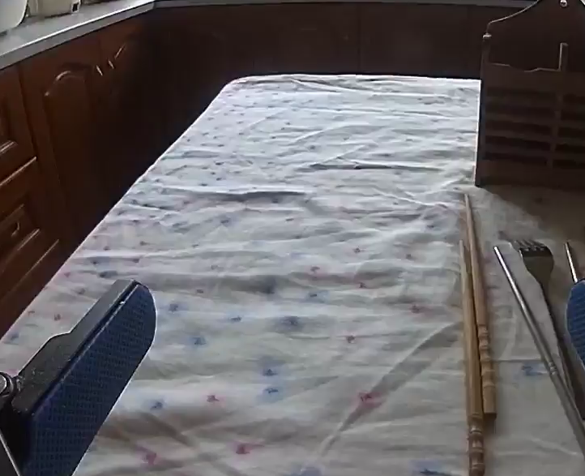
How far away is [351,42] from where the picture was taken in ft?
4.957

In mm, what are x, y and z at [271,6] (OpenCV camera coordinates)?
(-80, -733, 1488)

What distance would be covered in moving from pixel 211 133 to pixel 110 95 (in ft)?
3.238

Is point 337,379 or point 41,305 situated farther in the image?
point 41,305

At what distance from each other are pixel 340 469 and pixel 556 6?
0.428 meters

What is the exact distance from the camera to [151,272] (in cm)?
36.2

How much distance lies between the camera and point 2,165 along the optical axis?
99.9cm

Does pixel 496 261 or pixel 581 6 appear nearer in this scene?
pixel 496 261

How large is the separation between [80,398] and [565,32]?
479mm

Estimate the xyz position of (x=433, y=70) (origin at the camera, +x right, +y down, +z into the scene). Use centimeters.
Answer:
(45.6, -53.7, 150.9)

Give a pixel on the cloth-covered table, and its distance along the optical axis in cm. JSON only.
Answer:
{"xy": [261, 253], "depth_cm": 37.7}

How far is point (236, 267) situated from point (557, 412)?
23.4 cm

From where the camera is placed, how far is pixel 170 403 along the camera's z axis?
0.260 metres

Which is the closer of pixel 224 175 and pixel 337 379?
pixel 337 379

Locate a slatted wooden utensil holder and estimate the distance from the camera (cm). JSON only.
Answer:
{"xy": [557, 115], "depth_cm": 38.4}

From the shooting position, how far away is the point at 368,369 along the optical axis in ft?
0.904

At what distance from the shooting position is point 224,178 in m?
0.487

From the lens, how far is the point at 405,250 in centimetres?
36.9

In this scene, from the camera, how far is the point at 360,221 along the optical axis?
0.407 meters
